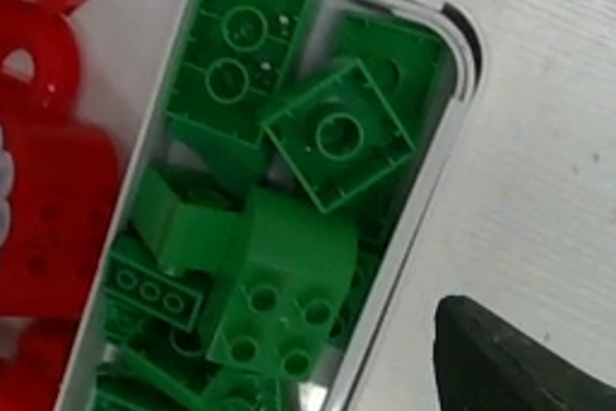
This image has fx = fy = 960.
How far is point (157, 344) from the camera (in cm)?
29.2
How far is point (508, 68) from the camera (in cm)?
28.8
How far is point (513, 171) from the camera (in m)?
0.29
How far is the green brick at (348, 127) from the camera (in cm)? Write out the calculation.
Physical span ≈ 3.2 cm
Endpoints: (290, 165), (388, 103)
Apparent span = √((388 − 290)² + (165 − 103)²) = 116 px
Depth = focal length × physical span / apparent span = 960 × 3.2 / 116 = 26.5 cm
